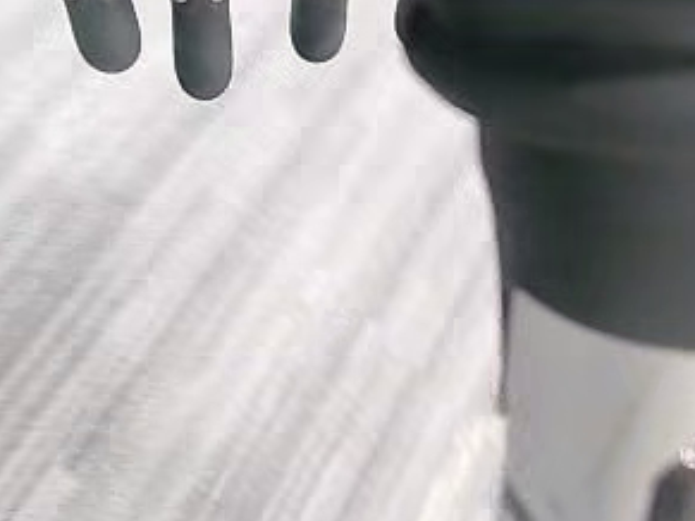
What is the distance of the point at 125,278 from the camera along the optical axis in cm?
59.7

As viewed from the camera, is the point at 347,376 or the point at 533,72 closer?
the point at 533,72

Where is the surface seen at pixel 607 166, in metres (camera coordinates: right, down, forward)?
(0.018, -0.007, 0.055)

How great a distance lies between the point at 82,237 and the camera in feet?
1.874

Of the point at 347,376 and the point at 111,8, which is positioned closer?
the point at 111,8

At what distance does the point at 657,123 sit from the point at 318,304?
0.695 metres

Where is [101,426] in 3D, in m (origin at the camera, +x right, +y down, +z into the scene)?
(-0.203, 0.135, 0.584)

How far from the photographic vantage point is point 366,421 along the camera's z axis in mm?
786

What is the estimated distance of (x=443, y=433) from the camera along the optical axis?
86.8 cm

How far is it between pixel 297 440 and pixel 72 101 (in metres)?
0.387

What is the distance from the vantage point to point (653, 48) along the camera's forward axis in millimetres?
51

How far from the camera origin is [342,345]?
2.511 feet

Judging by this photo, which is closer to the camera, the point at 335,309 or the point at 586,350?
the point at 586,350

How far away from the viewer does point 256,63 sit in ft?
2.268

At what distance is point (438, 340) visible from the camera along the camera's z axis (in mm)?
868

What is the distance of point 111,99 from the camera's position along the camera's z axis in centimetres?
58.7

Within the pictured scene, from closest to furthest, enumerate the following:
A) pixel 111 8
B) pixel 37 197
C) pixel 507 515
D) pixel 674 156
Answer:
pixel 674 156
pixel 507 515
pixel 111 8
pixel 37 197

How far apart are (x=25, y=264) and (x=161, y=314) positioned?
0.128m

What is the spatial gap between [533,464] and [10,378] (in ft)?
1.788

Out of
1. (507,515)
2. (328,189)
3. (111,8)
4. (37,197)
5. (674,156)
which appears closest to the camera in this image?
(674,156)

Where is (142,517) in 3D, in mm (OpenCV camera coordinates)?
(-173, 213, 609)

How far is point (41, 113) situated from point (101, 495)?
12.37 inches

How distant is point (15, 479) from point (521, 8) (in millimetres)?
583
